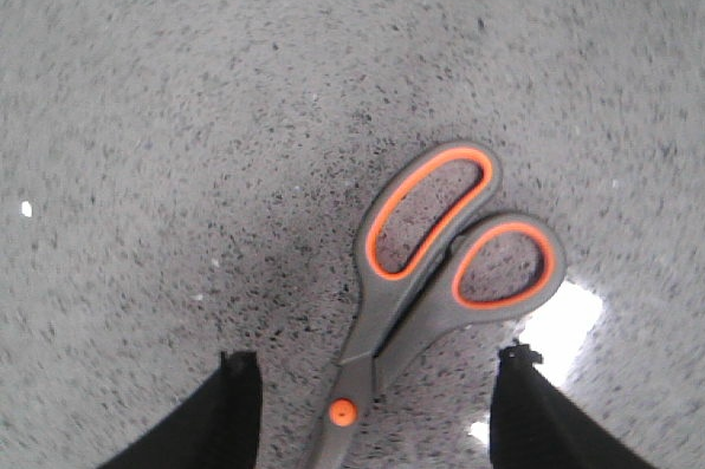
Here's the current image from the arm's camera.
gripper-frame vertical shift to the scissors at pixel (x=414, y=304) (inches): down by 1.5
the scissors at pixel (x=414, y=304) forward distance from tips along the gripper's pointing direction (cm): 11.3
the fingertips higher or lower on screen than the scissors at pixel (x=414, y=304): lower
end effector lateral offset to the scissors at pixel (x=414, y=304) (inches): right by 0.6
